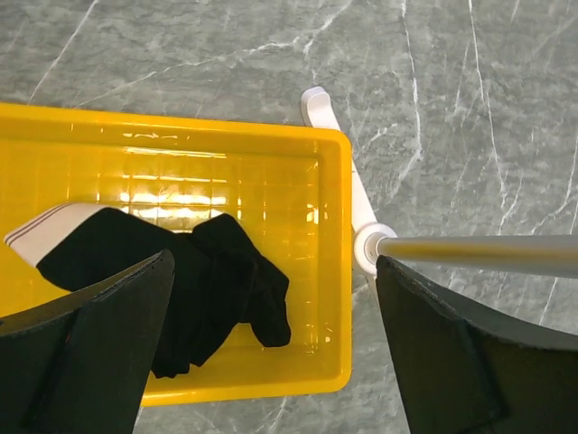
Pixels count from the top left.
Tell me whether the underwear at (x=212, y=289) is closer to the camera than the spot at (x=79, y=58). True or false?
true
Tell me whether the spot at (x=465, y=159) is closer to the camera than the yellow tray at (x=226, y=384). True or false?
false
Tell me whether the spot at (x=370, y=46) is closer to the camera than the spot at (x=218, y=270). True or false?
false
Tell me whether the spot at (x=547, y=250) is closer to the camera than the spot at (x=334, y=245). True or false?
true
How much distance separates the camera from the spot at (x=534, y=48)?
48.2cm
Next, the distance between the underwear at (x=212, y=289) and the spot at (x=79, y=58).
27.1cm
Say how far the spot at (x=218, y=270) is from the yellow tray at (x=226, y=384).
10.0cm
